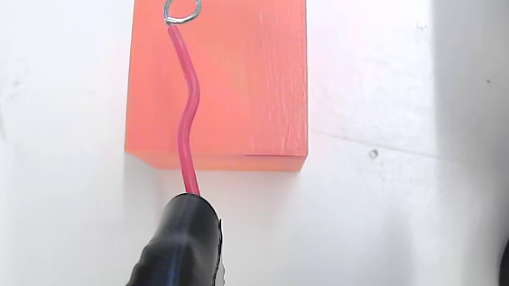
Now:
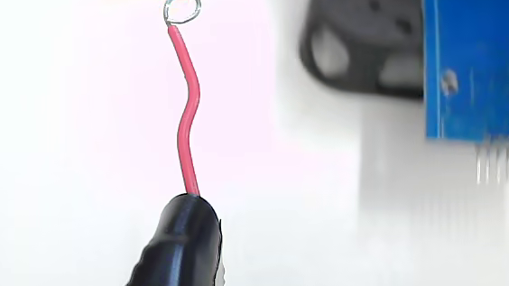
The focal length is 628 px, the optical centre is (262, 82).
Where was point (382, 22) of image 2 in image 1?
out of view
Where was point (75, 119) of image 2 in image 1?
out of view
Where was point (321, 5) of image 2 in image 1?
out of view
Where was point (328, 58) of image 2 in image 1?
out of view
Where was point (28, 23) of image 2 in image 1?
[37, 236]
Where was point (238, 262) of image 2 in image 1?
out of view
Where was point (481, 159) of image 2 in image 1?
out of view
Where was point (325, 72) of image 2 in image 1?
out of view
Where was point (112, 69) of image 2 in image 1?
out of view
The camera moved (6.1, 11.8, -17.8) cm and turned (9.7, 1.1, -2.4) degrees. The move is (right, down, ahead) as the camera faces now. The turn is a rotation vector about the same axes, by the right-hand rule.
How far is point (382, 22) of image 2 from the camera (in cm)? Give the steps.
In image 1: out of view, so can't triangulate
Depth by eye ≈ 28.3 cm
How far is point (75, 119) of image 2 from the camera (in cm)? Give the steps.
In image 1: out of view, so can't triangulate
Depth by eye ≈ 33.7 cm
